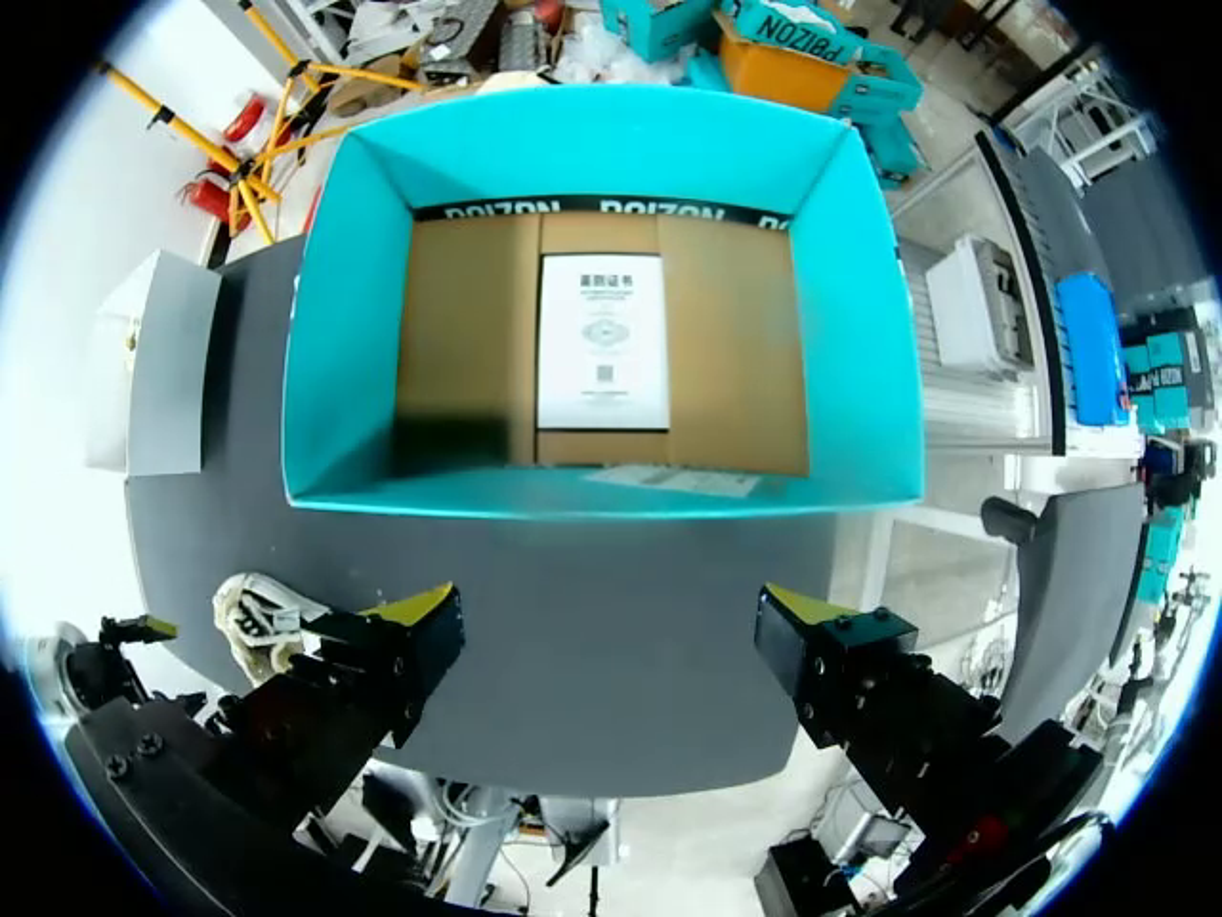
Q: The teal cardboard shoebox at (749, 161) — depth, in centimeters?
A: Roughly 25.7 cm
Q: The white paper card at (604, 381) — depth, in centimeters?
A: Roughly 34.6 cm
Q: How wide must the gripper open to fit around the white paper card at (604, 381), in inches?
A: Roughly 4.4 in
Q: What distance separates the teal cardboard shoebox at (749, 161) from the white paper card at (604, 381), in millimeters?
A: Roughly 233 mm
